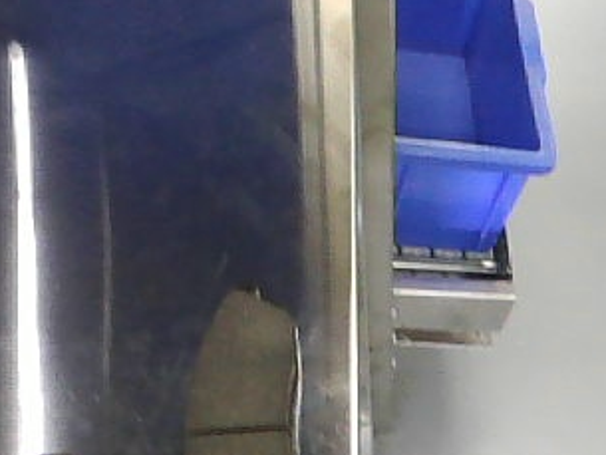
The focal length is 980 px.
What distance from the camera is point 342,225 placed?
1.245 ft

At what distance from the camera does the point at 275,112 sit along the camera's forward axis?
415mm

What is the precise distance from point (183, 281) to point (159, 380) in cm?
4.1

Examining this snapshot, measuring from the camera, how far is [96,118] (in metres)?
0.416

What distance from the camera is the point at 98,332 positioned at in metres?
0.355

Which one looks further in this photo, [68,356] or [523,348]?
[523,348]

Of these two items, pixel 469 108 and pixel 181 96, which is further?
pixel 469 108

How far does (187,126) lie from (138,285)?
7.8 centimetres

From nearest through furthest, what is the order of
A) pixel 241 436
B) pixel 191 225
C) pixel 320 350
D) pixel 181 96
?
pixel 241 436 → pixel 320 350 → pixel 191 225 → pixel 181 96

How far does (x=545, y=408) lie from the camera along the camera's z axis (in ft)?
4.054

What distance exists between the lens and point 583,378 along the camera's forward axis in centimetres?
126.3

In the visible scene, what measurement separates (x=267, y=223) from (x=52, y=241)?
0.256 ft

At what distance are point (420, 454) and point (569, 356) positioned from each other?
0.812 ft

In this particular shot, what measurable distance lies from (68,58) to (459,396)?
922 millimetres

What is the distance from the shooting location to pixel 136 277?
36.8 centimetres

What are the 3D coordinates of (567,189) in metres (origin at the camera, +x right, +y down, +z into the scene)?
(0.402, -0.059, 1.470)

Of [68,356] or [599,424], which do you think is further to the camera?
[599,424]

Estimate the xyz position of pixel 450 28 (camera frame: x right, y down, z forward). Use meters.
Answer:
(0.190, -0.257, 1.271)

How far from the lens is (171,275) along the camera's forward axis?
36.8cm

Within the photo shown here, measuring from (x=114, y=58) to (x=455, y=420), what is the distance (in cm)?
90.6

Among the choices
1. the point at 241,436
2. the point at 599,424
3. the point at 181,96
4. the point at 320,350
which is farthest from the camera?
the point at 599,424

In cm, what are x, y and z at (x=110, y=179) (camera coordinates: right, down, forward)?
(-7.4, -1.8, 39.6)

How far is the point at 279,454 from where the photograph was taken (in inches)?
12.18
